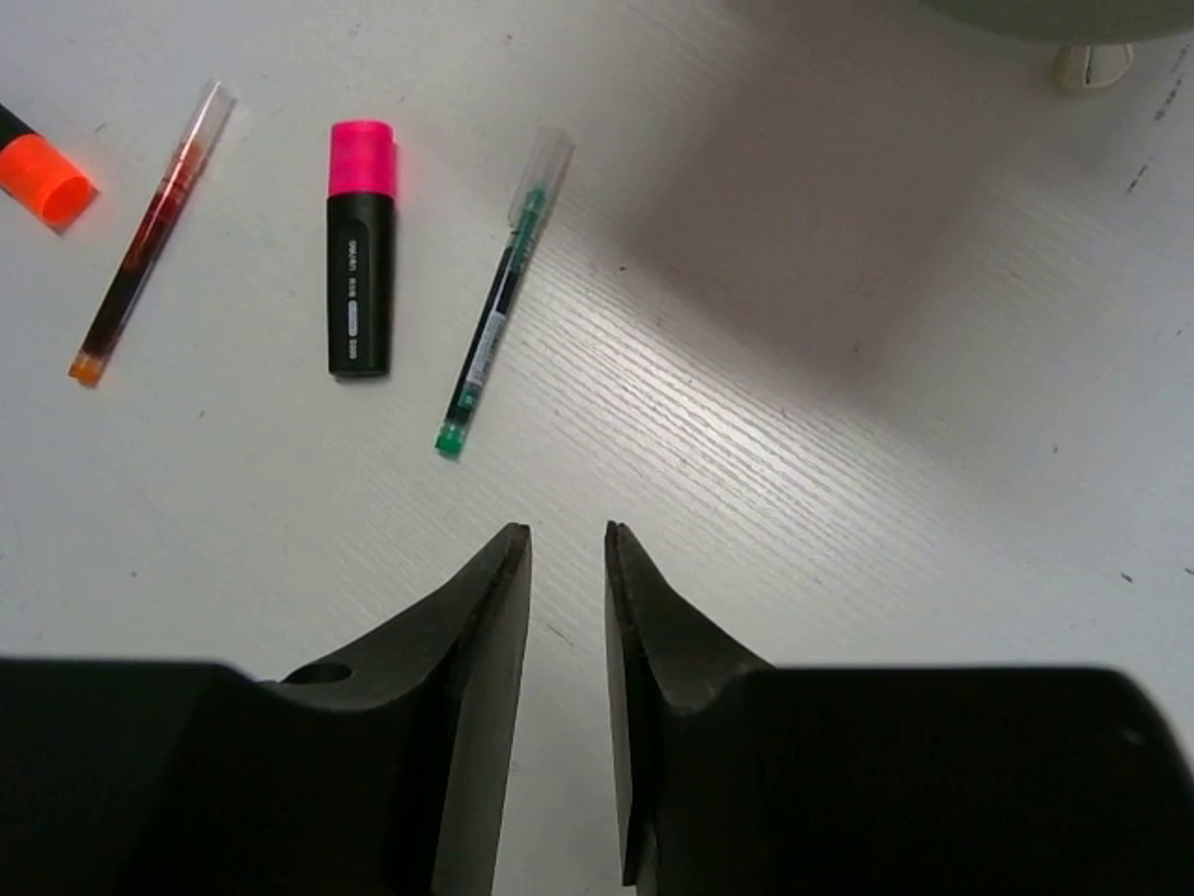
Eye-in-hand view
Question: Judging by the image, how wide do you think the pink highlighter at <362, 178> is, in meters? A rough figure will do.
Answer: 0.03 m

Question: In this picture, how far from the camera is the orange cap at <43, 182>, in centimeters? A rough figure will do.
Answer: 31 cm

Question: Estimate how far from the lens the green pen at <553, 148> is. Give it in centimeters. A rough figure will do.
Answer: 30 cm

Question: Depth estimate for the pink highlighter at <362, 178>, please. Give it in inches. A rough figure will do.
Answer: 12 in

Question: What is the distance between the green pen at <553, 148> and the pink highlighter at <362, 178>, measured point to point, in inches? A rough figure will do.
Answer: 3 in

